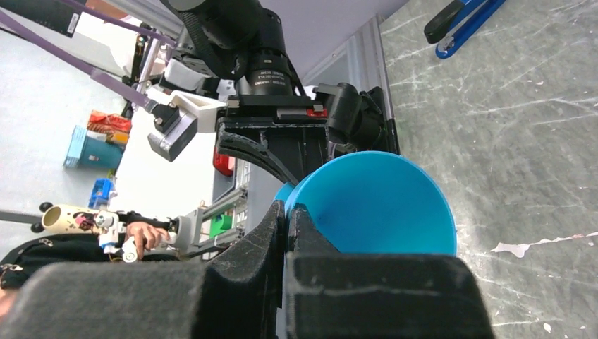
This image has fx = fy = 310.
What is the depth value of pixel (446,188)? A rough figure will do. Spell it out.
seventeen inches

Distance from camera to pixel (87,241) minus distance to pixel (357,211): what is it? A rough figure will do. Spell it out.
thirty-eight inches

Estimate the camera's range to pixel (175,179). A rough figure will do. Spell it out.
one hundred three inches

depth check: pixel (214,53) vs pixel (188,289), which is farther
pixel (214,53)

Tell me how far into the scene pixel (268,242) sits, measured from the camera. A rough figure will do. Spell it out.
four inches

